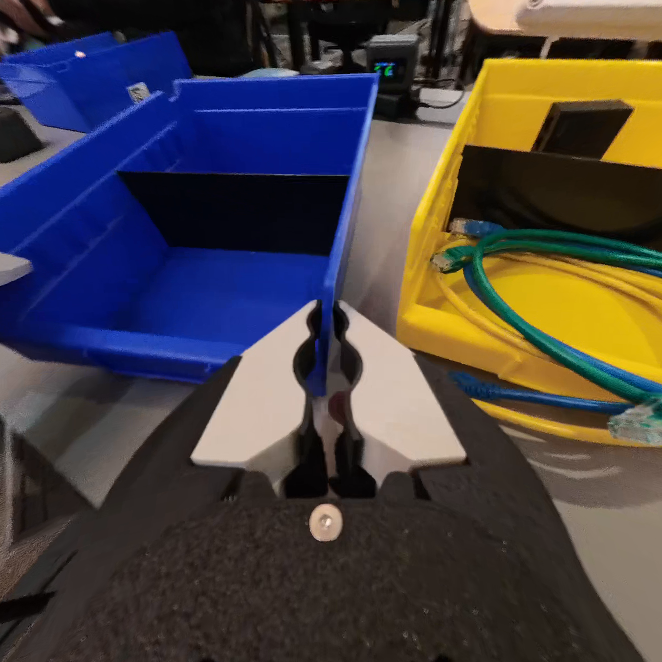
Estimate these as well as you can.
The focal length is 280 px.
**In this picture, how far from the camera is the point at [393, 283]? Report lengths in millimetres.**
About 243 mm

**depth of the point at [393, 148]
Report lengths in millimetres.**
About 399 mm

**The point at [341, 415] vs the point at [365, 3]: is the first one nearer the camera?**
Yep

**Of the two, the point at [409, 54] and the point at [123, 182], which one is farther back?**
The point at [409, 54]

**From where this photo was taken, how far away is the point at [33, 310]? Report lengths in millimetres.**
About 183 mm

**Tell me the distance between the point at [393, 148] and the point at [365, 3]. Report lengths in millimetres.**
About 2423 mm

**How far are the point at [341, 415] and the point at [33, 310] from each other? Report lengths in millimetres.**
About 213 mm

